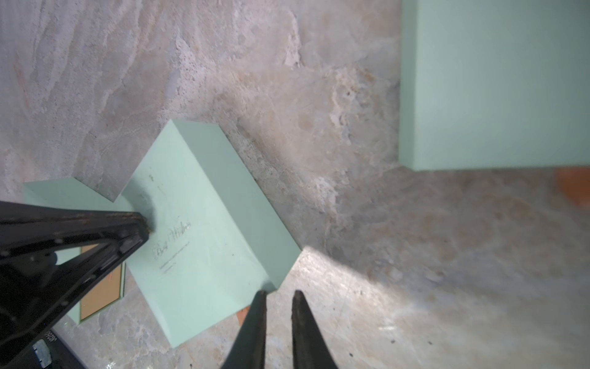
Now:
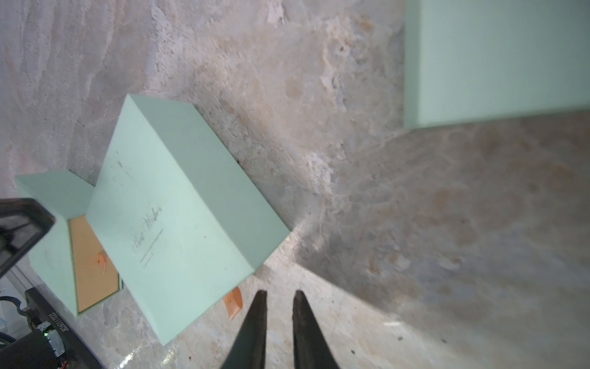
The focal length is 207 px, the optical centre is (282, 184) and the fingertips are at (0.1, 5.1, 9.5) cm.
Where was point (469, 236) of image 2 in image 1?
[450, 253]
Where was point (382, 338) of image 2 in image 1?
[377, 341]
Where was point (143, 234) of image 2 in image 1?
[167, 243]
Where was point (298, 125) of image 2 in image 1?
[309, 152]
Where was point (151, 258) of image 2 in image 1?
[173, 266]
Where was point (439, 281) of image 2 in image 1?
[426, 290]
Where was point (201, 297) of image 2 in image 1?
[219, 307]
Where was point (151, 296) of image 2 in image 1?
[165, 303]
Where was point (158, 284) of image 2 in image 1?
[174, 292]
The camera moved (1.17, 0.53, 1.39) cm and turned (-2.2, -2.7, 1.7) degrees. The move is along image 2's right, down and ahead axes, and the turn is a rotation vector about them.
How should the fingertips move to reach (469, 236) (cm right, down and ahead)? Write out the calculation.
Same point in image 1: (450, 253)
Lens distortion: small
Without the rotation = (450, 253) rotated by (2.2, 2.7, -1.7) degrees = (467, 242)
Disparity in y = 242 - 236 = 6 px, too small to triangulate
Depth: about 7.8 cm
Right of the camera: about 7.1 cm
Down from the camera: about 1.8 cm
From the fingertips = (right, down, depth) - fingertips = (7.1, 1.8, 7.8) - (0.1, 5.1, 9.5) = (7.0, -3.3, -1.7) cm
Between the fingers? no
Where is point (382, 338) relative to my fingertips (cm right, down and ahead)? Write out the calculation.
Same point in image 1: (377, 341)
Lens distortion: small
Without the rotation = (377, 341) rotated by (2.2, 2.7, -1.7) degrees = (391, 329)
Disparity in x = 391 - 382 = 9 px, too small to triangulate
Depth: about 10.0 cm
Right of the camera: about 4.8 cm
Down from the camera: about 6.9 cm
From the fingertips = (right, down, depth) - fingertips = (4.8, 6.9, 10.0) - (0.1, 5.1, 9.5) = (4.7, 1.8, 0.5) cm
Between the fingers? no
